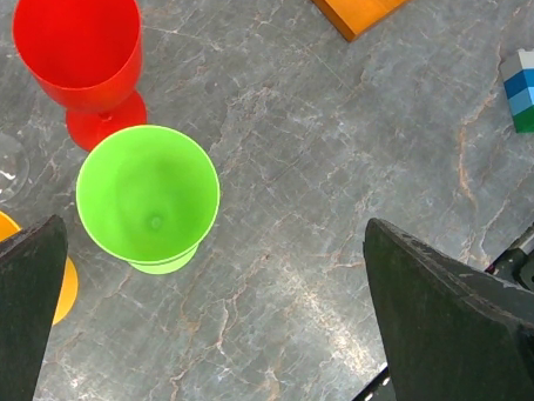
Scanning the camera image from right to left, does the red cup at (75, 21) show up earlier than the gripper? Answer: No.
Where should a highlight box go to cover the green cup at (148, 180), left or right? Answer: Left.
To centre the green cup at (148, 180) in a zoomed-in view, which direction should the image itself be dragged, left or right? Answer: Right.
Placing a thin print of this photo face down on a lightbox and looking down through the paper, which side would the red cup at (75, 21) appear on: left or right? Answer: Right.
